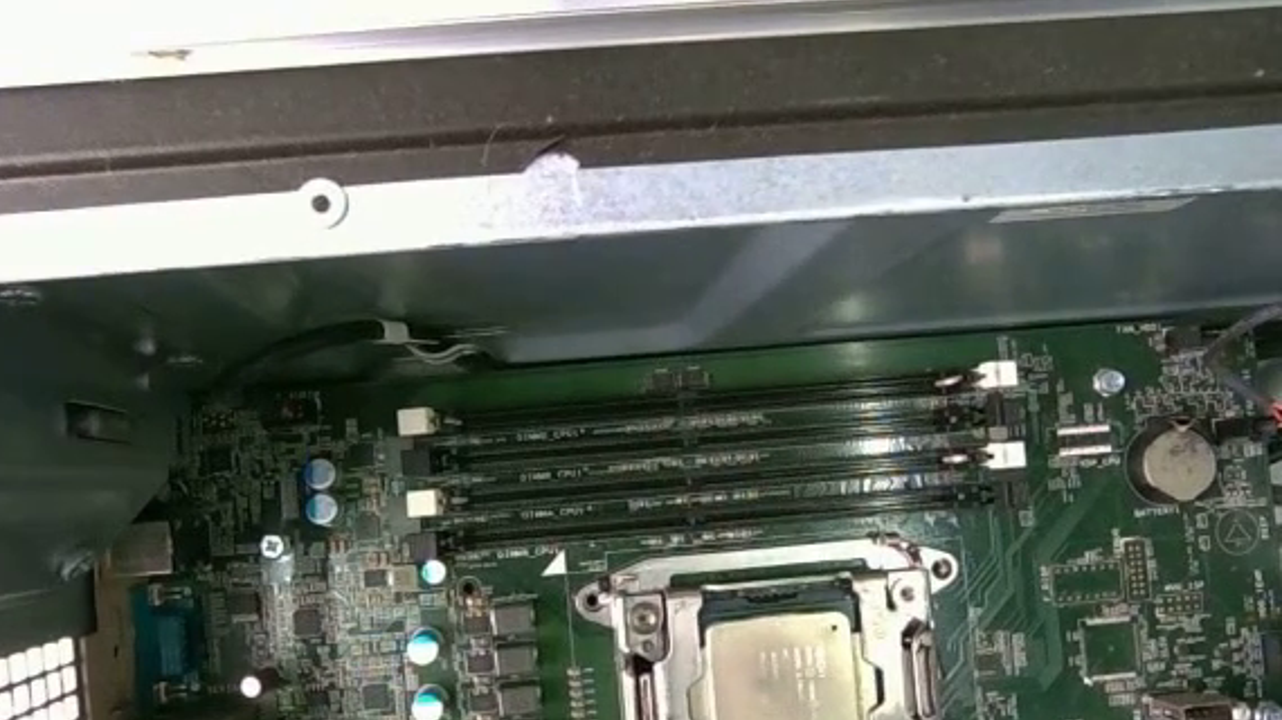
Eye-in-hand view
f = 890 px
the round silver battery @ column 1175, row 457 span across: 2.1 cm
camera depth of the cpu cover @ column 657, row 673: 22.8 cm
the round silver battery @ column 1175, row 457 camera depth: 23.6 cm
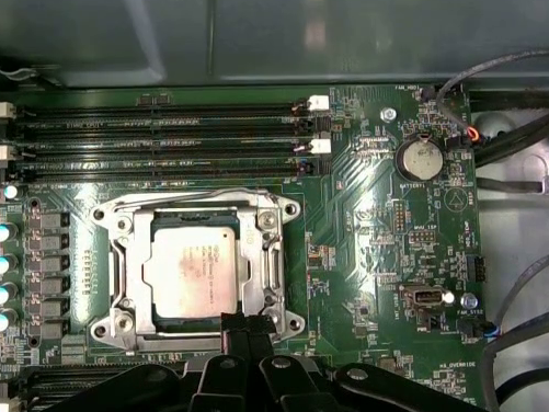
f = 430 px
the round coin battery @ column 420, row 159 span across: 2.4 cm
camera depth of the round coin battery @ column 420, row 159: 21.3 cm
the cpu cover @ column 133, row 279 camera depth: 20.4 cm
